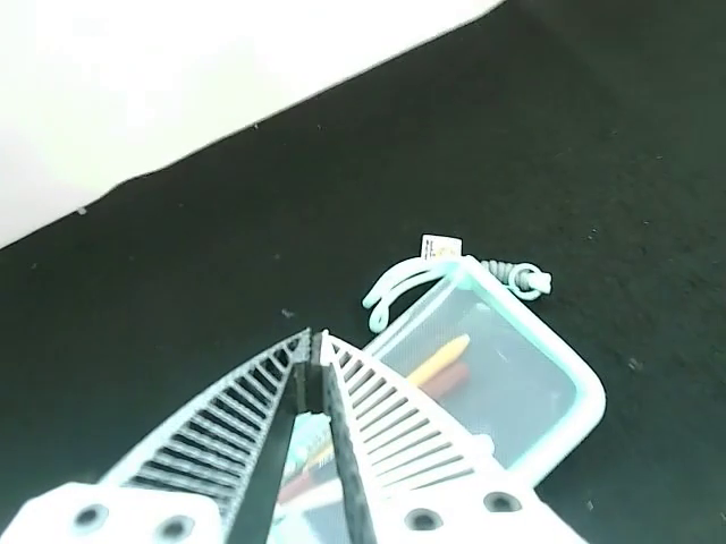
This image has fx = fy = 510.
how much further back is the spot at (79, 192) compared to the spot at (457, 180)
Approx. 0.092 m.
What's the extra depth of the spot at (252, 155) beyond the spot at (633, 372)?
Approx. 0.188 m.
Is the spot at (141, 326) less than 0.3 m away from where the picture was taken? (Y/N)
N.
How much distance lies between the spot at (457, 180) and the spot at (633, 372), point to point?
Approx. 0.192 m.
